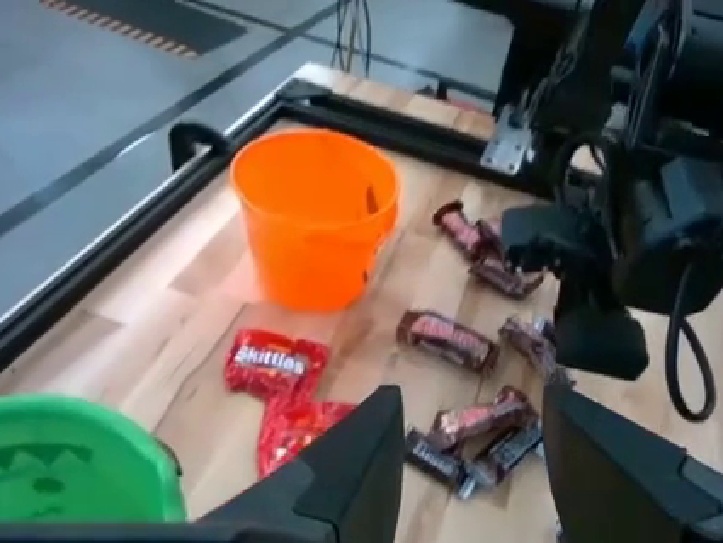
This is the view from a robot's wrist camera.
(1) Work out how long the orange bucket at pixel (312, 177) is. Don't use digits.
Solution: one hundred seventy-four millimetres
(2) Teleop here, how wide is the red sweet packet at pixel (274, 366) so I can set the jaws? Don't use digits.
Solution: seventy-four millimetres
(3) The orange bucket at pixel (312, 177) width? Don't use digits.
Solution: one hundred twenty-three millimetres
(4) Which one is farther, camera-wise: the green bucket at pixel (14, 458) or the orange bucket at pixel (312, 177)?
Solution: the orange bucket
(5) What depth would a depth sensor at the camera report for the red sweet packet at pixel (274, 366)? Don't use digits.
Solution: four hundred fifty-nine millimetres
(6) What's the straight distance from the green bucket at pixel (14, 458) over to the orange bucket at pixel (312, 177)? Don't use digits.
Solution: three hundred fifty-two millimetres
